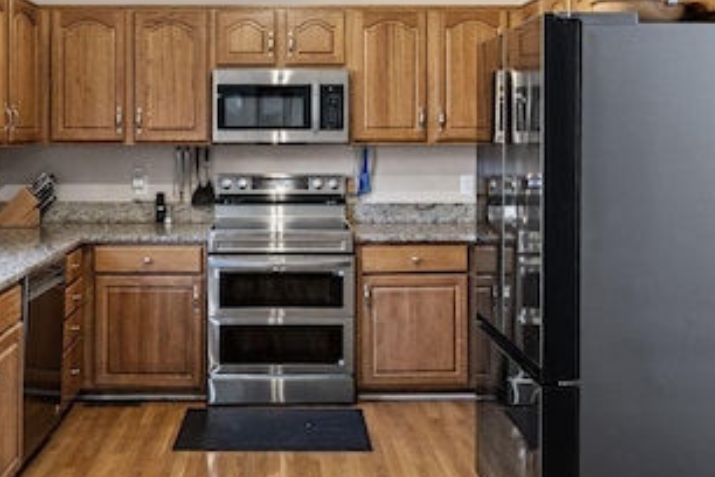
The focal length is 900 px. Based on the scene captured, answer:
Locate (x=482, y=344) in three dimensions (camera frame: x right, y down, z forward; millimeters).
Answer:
(462, 395, 3522)

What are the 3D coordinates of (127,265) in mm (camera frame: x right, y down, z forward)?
(-1183, 137, 4561)

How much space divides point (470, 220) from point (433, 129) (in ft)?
2.02

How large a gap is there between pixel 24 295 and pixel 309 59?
2.17 meters

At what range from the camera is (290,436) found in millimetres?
4247

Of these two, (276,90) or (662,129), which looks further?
(276,90)

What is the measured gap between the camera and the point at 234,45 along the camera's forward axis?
4872 mm

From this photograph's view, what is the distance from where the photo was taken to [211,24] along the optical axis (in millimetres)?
4850

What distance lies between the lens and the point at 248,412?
458cm

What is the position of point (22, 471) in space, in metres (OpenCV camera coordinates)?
(-1.36, 0.94, 3.63)

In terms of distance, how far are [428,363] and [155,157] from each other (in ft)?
6.35

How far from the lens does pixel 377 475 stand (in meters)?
3.80

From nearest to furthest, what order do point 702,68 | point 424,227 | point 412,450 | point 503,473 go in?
point 702,68
point 503,473
point 412,450
point 424,227

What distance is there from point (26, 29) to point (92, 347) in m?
1.70

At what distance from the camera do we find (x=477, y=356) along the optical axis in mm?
3640

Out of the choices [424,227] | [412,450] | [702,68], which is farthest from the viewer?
[424,227]

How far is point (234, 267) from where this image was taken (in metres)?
4.57

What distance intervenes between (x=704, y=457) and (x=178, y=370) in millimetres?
2655

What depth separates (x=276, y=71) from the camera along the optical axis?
4.82 meters

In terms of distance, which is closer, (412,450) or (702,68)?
(702,68)

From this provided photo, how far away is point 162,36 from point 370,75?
1168mm

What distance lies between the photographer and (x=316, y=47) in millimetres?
4915

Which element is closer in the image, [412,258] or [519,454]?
[519,454]
